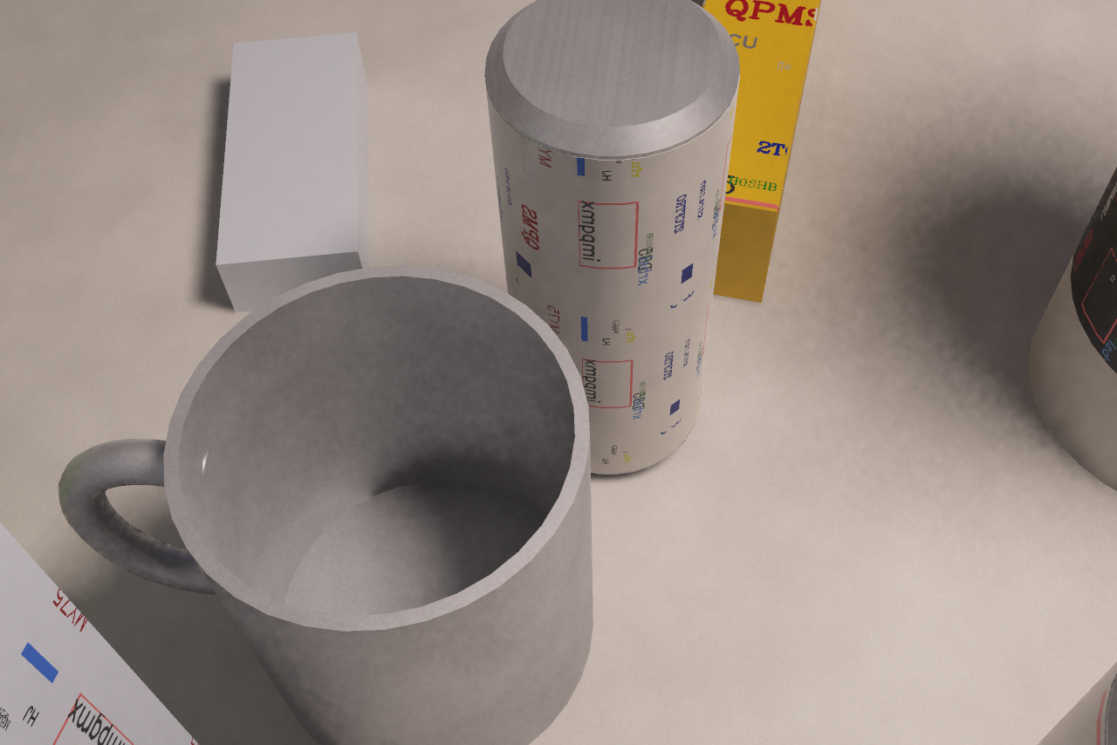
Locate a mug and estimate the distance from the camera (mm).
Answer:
(378, 506), 336 mm

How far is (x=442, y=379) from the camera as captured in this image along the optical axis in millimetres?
296

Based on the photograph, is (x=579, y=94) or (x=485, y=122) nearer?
(x=579, y=94)

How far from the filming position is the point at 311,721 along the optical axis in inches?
11.02

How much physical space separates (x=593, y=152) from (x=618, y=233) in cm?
2.4

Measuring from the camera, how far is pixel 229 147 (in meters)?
0.39

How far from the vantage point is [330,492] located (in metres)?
0.32

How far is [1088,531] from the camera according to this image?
0.33 meters

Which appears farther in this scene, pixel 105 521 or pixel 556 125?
pixel 105 521

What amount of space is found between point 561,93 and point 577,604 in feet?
0.37

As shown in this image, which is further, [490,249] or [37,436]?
[490,249]

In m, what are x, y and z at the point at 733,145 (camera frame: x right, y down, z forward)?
(0.052, -0.067, 0.356)

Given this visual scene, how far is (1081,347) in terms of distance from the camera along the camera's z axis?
322mm

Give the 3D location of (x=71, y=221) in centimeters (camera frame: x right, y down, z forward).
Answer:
(-16.4, -5.1, 40.6)

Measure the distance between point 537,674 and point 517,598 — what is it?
4.6cm

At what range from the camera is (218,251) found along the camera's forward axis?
36.5cm

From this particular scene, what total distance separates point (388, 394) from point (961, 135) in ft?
0.76

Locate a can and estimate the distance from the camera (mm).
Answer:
(617, 201), 246 mm

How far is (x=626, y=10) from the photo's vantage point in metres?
0.25
